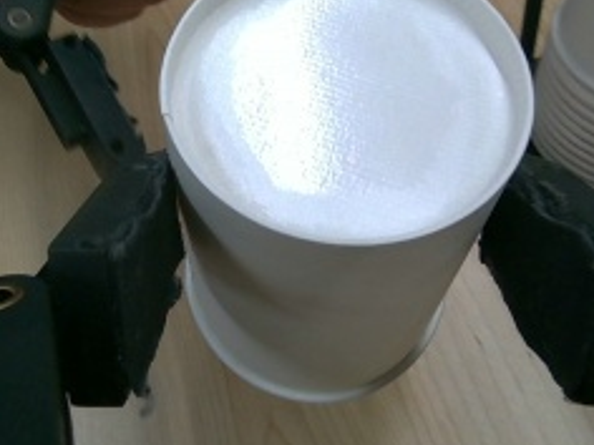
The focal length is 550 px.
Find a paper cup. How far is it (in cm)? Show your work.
Position in the image: (346, 96)
Edges: (163, 85), (474, 239)
Size in the image = √((474 − 163)² + (239 − 85)²) = 347 px
Real size ≈ 5.2 cm
Distance = focal length × real size ÷ size in the image = 550 × 5.2 ÷ 347 = 8.2 cm
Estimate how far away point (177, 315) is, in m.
0.220
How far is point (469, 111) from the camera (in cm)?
8.4
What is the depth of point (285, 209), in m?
0.076
